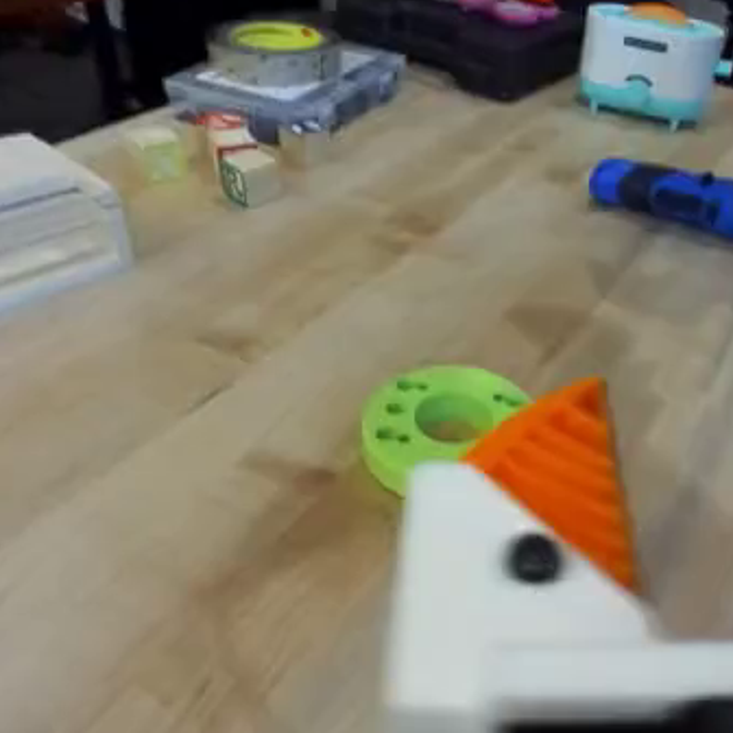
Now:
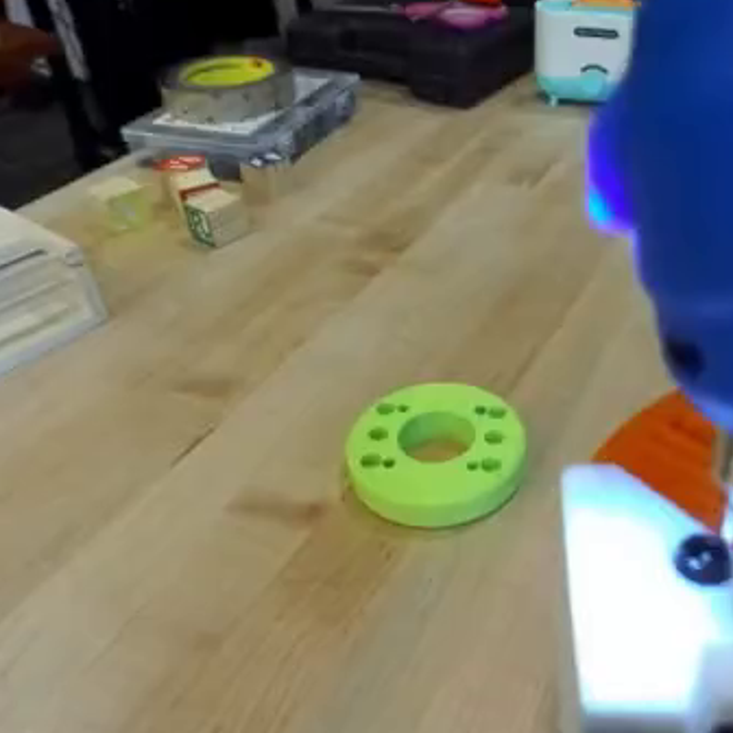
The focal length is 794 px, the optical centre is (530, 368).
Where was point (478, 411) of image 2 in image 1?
[496, 397]
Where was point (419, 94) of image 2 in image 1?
[462, 83]
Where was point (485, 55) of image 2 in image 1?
[532, 53]
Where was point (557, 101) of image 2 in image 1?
[597, 106]
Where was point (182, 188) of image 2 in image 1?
[220, 145]
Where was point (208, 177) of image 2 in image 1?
[247, 138]
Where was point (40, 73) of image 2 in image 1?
[76, 17]
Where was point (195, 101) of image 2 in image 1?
[241, 61]
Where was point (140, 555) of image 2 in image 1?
[146, 499]
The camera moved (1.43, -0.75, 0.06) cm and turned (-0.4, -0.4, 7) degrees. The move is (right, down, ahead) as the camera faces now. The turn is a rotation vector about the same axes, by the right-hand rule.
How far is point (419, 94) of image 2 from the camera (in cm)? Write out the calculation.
Same point in image 1: (462, 83)
Lens distortion: small
Corrected for the turn = (462, 83) rotated by (0.4, 0.4, -7) degrees = (433, 87)
Parallax in x = 433 - 419 = 14 px
Pixels from centre = 433 - 530 = -97 px
Depth = (focal length * move right - pixels from centre * move ahead) / parallax = (794 * 1.43 - (-97) * 0.06) / 14 = (1135.42 - (-5.82)) / 14 = 1141.24 / 14 = 81.5 cm
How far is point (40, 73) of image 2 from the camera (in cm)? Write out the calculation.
Same point in image 1: (76, 17)
Lens distortion: small
Corrected for the turn = (76, 17) rotated by (0.4, 0.4, -7) degrees = (42, 69)
Parallax in y = 69 - 73 = -4 px, too small to triangulate
Depth by eye ~ 318.0 cm
